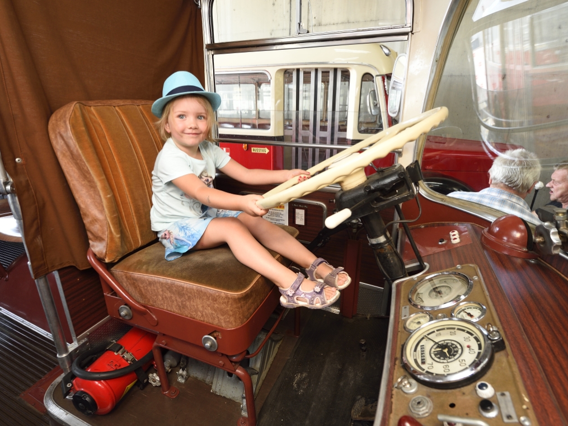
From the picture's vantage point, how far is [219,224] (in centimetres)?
129

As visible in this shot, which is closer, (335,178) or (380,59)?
(335,178)

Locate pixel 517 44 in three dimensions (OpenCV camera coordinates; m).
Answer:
(0.93, -0.67, 1.26)

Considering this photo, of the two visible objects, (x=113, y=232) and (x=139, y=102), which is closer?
(x=113, y=232)

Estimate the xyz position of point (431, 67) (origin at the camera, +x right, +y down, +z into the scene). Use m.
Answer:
(0.65, -0.65, 1.41)

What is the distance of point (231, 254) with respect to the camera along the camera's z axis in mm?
1308

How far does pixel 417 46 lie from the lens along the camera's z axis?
141 centimetres

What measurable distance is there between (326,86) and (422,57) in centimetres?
146

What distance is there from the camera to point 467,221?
4.96 feet

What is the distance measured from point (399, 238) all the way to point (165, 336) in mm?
1169

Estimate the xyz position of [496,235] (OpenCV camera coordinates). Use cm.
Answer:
(71, 8, 106)

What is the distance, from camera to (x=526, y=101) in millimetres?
1268

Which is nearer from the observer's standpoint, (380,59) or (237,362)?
(237,362)

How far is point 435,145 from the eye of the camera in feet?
5.68

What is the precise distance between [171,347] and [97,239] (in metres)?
0.53

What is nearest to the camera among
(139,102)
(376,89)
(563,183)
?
(563,183)

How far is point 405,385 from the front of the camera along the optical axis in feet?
2.06

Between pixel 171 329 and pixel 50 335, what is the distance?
1.09m

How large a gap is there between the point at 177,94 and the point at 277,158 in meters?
1.74

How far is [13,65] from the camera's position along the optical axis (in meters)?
1.09

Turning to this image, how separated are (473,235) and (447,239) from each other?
9 cm

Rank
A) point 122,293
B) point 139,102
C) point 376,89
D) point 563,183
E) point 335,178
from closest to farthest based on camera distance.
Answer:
point 335,178
point 563,183
point 122,293
point 139,102
point 376,89

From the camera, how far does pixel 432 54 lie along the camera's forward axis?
1387mm
